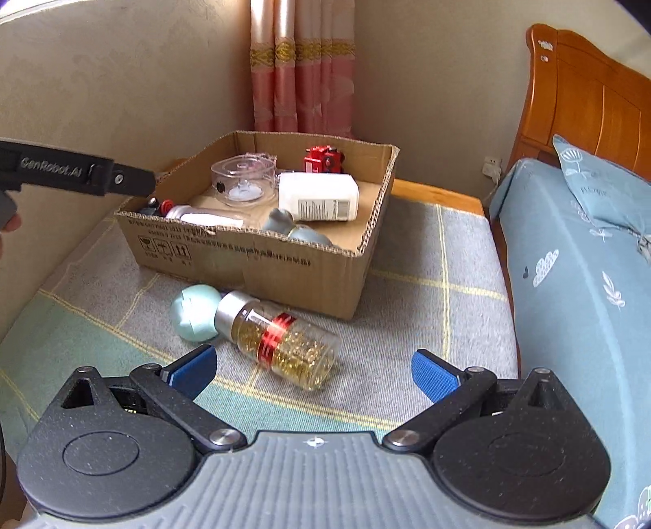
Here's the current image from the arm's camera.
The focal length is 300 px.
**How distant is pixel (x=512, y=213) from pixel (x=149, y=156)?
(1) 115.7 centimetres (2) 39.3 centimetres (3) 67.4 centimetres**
1

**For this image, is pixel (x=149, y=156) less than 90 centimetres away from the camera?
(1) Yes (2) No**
1

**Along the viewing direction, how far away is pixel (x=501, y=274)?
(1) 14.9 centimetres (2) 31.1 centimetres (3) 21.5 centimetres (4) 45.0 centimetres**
2

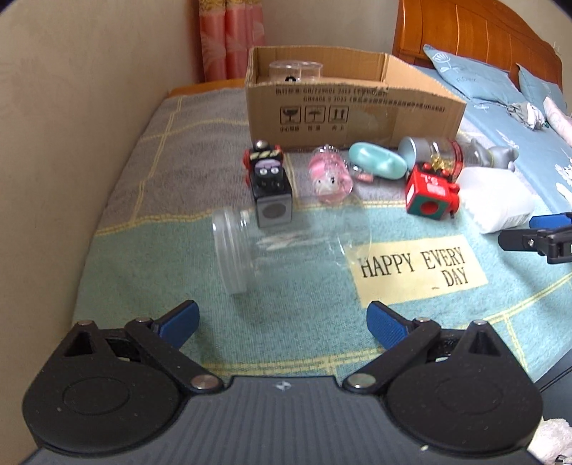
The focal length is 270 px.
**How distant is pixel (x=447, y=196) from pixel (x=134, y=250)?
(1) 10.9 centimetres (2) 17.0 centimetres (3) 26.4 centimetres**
3

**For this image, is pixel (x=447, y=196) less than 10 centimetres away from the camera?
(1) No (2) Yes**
1

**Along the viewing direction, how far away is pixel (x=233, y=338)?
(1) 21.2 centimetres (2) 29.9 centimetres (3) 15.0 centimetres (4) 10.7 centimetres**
3

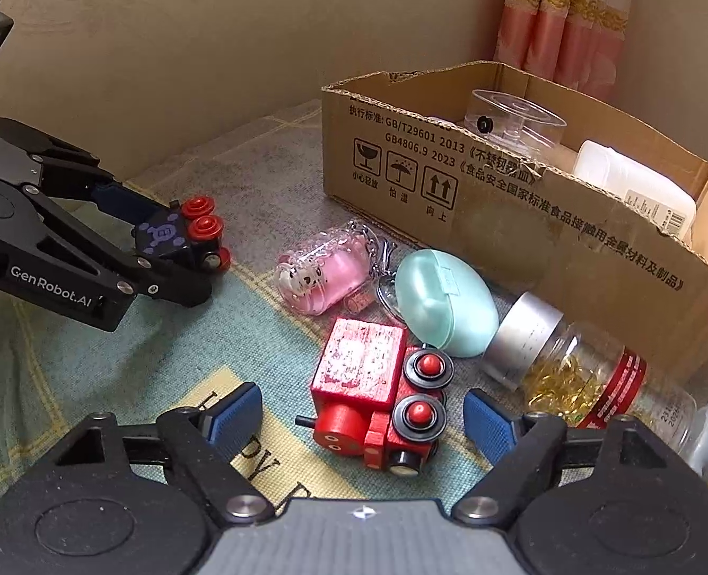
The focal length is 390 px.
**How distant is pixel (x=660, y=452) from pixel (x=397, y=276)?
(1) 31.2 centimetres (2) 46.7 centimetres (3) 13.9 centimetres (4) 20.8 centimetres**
3

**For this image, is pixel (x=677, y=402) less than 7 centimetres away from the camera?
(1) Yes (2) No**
2

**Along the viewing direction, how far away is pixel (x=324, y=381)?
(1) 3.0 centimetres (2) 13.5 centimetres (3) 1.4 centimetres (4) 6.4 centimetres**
2

